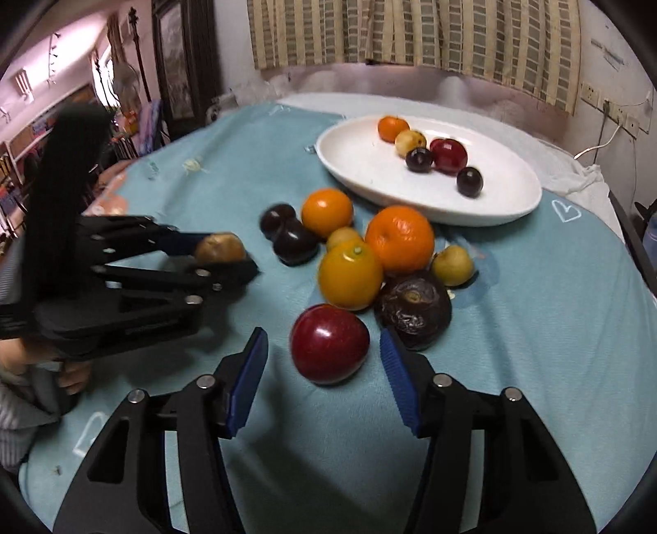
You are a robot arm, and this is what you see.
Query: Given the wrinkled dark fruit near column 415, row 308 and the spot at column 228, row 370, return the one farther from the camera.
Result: wrinkled dark fruit near column 415, row 308
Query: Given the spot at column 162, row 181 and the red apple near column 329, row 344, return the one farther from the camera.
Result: spot at column 162, row 181
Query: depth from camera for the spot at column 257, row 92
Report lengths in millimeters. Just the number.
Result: 959
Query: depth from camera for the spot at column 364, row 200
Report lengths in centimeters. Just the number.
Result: 21.6
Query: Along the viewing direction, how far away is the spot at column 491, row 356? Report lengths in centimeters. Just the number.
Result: 11.7
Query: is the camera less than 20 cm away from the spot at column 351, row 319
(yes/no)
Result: Yes
